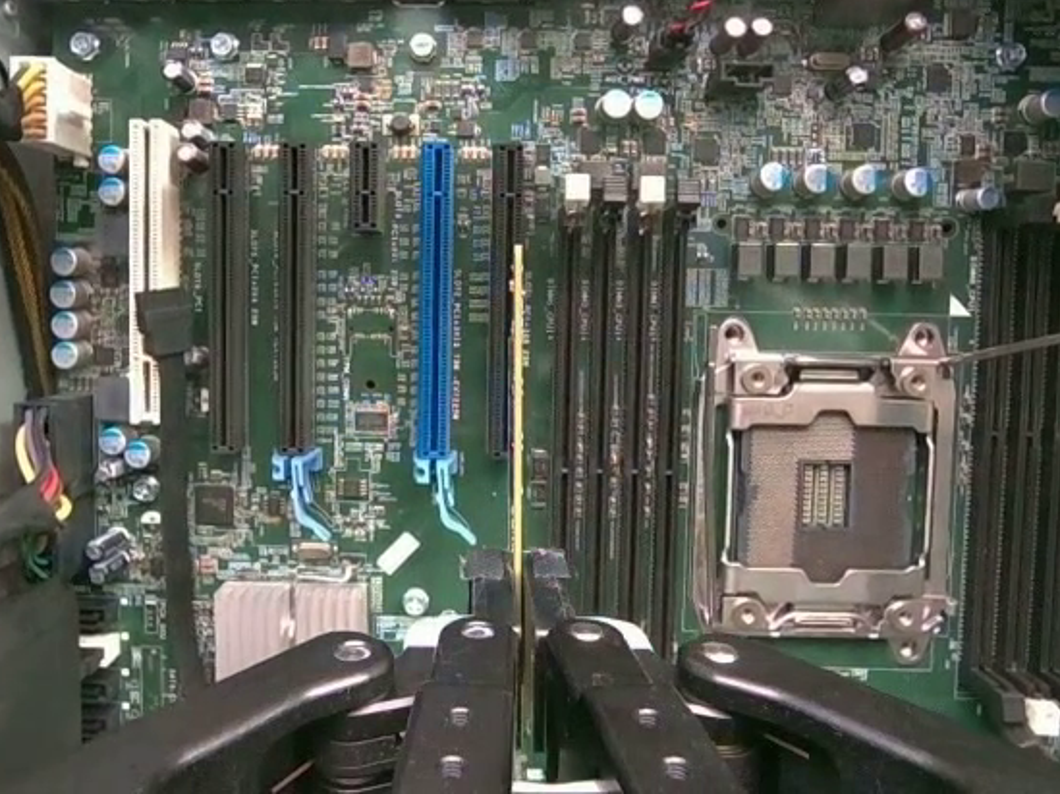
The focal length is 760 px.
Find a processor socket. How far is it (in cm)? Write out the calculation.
Location: (823, 489)
Edges: (820, 636), (826, 356)
Size in the image = √((826 − 820)² + (636 − 356)²) = 280 px
Physical size ≈ 8.3 cm
Depth = focal length × physical size / size in the image = 760 × 8.3 / 280 = 22.5 cm
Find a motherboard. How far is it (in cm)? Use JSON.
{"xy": [732, 238], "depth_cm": 22.3}
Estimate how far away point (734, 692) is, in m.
0.093
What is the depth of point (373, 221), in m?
0.215
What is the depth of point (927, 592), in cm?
22.5
